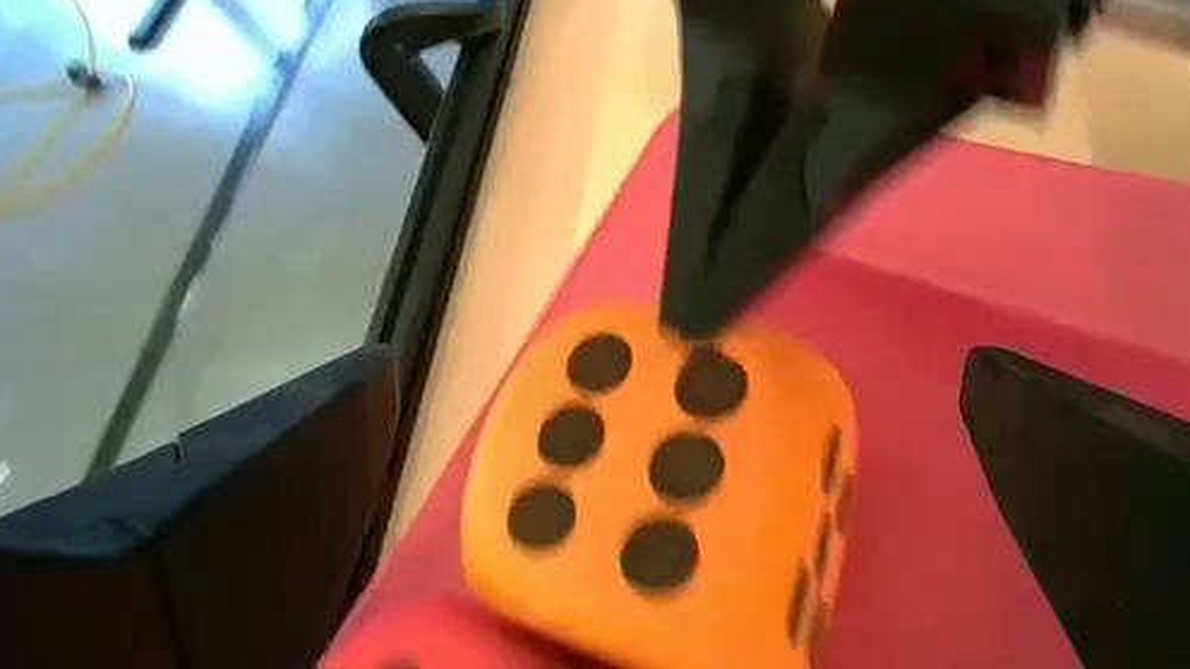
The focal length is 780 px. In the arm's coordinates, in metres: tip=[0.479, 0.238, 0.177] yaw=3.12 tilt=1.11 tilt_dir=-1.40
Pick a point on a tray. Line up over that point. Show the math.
Tray: at (929, 382)
Spot straight below the gripper: (775, 551)
Gap right in the image ≈ 0.045 m
Gap up in the image ≈ 0.071 m
Image right, in the arm's axes = (cos(yaw), sin(yaw)) = (cos(3.12), sin(3.12)) = (-1.000, 0.022)
Image up, in the arm's axes = (-sin(yaw), cos(yaw)) = (-0.022, -1.000)
Move = gap right × image right + gap up × image up = 0.045 × (-1.000, 0.022) + 0.071 × (-0.022, -1.000) = (-0.047, -0.070) m
Target = tip + move = (0.479, 0.238) + (-0.047, -0.070) = (0.432, 0.168) m
Distance to move = √((-0.047)² + (-0.070)²) = 0.084 m
Lined up to begin with (within 0.02 m)? 0.084 ≥ 0.02, so no
